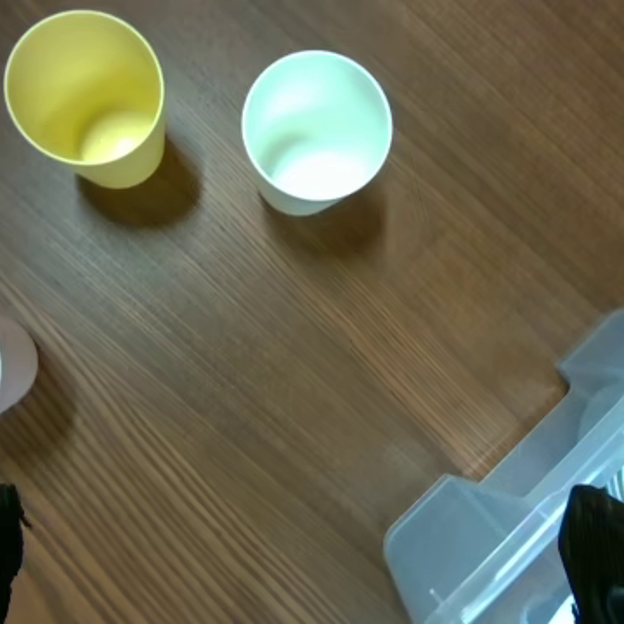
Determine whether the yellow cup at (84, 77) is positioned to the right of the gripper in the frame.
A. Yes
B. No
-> B
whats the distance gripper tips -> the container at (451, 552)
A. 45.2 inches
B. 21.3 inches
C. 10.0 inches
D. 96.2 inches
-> C
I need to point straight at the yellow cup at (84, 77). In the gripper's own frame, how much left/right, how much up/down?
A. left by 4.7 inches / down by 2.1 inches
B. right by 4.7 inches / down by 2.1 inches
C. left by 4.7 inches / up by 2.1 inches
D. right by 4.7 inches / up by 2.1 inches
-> C
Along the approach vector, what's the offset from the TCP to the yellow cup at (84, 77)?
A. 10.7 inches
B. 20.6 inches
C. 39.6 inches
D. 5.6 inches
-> A
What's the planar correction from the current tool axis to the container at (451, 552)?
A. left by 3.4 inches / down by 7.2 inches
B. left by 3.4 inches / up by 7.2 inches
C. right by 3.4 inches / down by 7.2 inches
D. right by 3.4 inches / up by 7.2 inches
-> C
